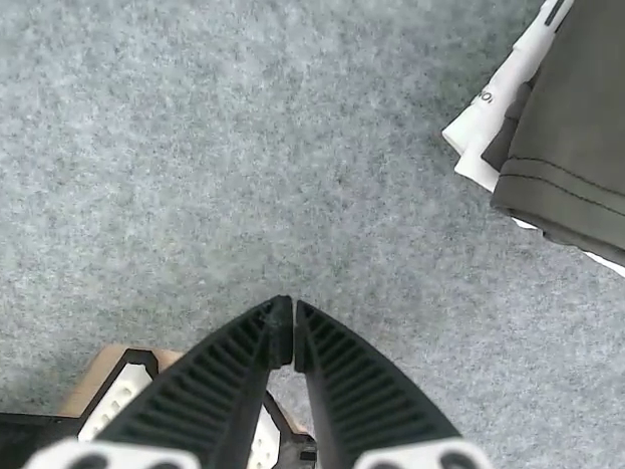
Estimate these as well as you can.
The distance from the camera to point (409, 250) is 23 centimetres.
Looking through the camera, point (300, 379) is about 25 centimetres away.
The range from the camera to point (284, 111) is 20 centimetres.
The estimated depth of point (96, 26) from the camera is 19 centimetres.
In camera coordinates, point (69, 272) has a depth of 23 centimetres.
